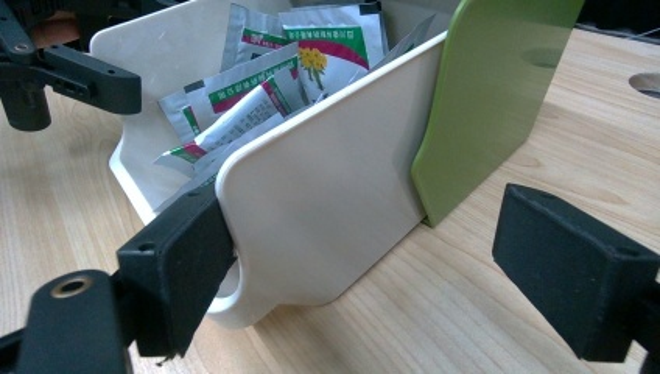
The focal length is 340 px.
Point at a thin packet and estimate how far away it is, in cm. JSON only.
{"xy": [256, 31], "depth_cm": 19.3}
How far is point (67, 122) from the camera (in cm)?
32.6
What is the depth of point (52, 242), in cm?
21.8
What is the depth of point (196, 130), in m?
0.195
